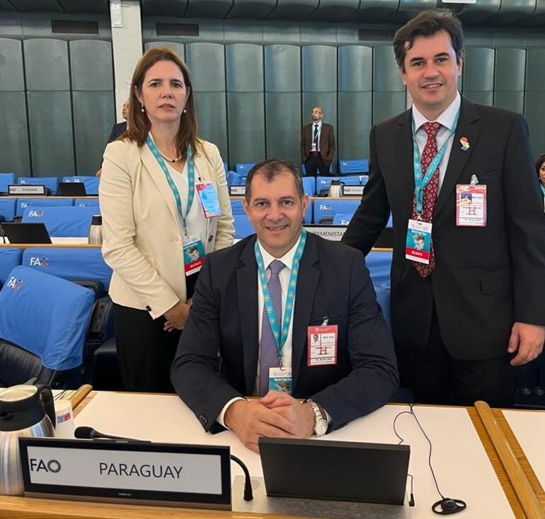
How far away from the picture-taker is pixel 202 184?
231 centimetres

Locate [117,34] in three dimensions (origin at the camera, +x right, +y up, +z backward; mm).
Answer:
(-2803, 4085, -10680)

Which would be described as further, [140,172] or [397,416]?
[140,172]

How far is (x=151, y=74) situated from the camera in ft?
7.27

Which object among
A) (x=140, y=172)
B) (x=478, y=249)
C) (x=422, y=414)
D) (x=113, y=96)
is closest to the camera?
(x=422, y=414)

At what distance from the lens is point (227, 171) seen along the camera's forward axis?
11.4 m

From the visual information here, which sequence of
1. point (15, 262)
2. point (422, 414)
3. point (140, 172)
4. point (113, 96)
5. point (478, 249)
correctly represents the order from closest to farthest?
point (422, 414)
point (478, 249)
point (140, 172)
point (15, 262)
point (113, 96)

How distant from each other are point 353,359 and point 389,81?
11267 mm

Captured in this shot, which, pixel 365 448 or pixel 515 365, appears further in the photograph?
pixel 515 365

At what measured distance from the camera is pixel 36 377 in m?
2.14

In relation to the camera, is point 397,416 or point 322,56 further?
point 322,56

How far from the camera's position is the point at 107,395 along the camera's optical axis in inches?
68.1

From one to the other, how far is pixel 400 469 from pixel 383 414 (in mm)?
558

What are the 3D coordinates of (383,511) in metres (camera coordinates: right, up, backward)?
(0.21, -0.47, -1.10)

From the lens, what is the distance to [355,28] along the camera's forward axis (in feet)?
39.7

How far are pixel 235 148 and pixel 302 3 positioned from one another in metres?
3.02

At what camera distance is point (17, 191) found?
281 inches

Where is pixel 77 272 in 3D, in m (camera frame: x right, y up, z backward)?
(-1.19, -0.08, -3.59)

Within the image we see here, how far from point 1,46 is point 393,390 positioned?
11.6 meters

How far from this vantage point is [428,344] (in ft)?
6.57

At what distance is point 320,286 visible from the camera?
1.83 metres

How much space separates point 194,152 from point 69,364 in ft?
3.11

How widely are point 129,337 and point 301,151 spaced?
949 centimetres
